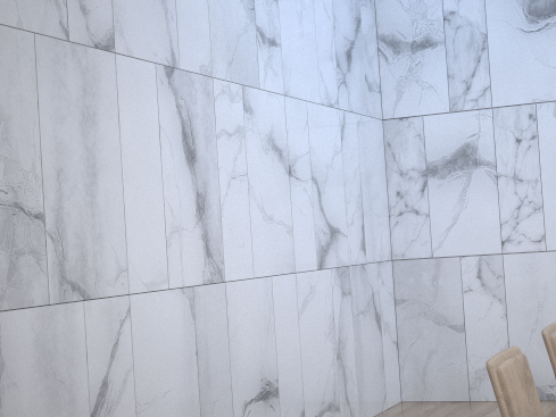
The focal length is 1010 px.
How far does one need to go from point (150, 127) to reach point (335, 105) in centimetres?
268

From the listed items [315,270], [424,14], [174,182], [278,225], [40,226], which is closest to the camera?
[40,226]

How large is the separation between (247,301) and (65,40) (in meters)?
2.17

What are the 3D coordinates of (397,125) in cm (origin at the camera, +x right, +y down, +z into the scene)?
(105, -73, 885)

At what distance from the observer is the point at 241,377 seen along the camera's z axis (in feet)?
20.6

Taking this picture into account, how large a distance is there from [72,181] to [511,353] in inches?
89.8

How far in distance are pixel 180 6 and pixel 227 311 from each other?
1837 mm

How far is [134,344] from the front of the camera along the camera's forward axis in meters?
5.29

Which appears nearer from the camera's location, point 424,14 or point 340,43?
point 340,43

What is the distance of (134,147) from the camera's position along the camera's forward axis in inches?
213

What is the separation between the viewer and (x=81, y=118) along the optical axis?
198 inches

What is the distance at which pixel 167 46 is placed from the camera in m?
5.79

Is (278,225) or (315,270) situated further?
(315,270)

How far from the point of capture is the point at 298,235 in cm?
716

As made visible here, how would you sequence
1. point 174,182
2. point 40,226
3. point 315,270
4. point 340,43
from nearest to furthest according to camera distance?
1. point 40,226
2. point 174,182
3. point 315,270
4. point 340,43

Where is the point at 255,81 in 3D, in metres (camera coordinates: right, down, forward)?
(-0.15, -0.84, 6.73)

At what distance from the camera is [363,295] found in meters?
8.19

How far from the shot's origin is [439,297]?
867cm

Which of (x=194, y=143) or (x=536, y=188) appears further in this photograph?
(x=536, y=188)

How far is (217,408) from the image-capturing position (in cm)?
598

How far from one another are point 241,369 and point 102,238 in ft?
5.17

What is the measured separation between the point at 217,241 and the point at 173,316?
669 mm

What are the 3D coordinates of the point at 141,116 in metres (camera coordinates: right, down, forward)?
(-0.72, -0.49, 5.50)
